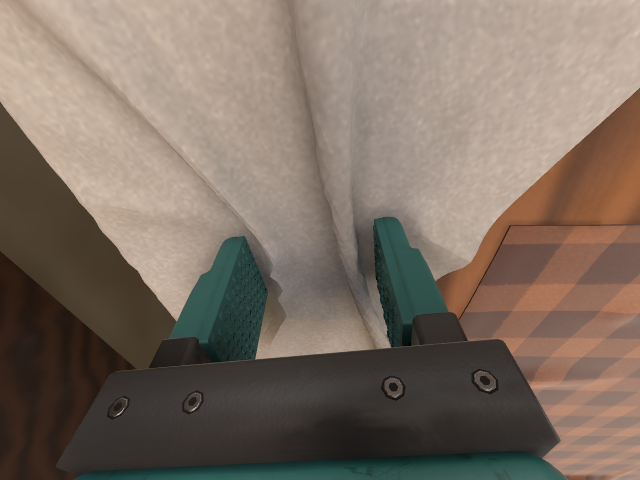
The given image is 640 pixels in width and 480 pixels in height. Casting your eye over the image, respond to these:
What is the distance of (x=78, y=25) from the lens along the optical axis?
0.228ft

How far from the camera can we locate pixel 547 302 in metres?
0.15

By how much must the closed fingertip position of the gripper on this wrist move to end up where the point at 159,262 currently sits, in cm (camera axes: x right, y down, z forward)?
(-7.4, 0.2, 0.1)

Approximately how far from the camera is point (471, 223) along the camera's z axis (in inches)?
4.57

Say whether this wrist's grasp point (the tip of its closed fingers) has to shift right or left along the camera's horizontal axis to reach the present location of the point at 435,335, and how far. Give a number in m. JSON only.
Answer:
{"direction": "right", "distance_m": 0.031}

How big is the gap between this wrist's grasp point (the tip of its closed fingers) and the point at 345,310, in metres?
0.04

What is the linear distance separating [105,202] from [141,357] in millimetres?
567

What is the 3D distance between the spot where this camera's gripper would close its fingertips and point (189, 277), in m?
0.06

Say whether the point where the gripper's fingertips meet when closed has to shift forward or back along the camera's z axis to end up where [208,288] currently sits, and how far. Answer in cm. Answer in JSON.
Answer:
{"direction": "back", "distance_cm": 3.3}

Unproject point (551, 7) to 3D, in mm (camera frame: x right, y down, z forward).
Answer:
(62, -62, 75)

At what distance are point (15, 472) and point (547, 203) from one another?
0.37m

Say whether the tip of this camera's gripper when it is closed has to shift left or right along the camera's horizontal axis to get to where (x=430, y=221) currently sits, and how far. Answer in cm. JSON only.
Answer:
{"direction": "right", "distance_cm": 4.8}

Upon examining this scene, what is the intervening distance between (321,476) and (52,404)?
30.2 centimetres

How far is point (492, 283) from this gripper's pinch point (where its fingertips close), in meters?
0.09

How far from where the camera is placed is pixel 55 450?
0.23 meters

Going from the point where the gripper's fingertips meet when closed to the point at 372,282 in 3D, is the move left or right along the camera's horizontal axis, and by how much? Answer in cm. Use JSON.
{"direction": "right", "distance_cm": 2.9}

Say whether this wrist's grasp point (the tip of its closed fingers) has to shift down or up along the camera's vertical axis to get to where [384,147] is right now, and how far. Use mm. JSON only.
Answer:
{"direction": "up", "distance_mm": 42}

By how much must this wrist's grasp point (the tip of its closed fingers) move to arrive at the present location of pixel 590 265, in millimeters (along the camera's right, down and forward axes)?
(133, 3, 3)

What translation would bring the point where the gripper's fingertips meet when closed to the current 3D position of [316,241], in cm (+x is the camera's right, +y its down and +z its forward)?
(0.1, -0.8, -0.6)

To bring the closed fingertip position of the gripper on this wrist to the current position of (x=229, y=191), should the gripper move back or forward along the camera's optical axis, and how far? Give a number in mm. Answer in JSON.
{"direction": "back", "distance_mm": 30}
